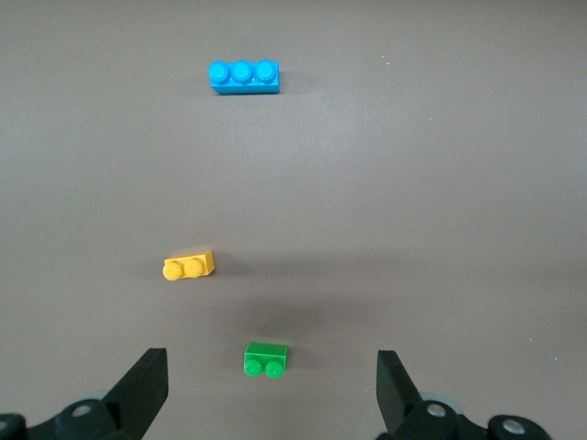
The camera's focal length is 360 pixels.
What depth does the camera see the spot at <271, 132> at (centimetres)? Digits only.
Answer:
53.3
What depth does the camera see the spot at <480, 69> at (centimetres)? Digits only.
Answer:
51.6
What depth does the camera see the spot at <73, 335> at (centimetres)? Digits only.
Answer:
57.6
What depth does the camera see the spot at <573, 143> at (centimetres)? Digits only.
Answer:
52.6
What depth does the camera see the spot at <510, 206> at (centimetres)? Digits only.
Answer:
53.8
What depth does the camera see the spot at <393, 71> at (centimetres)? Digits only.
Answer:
51.9
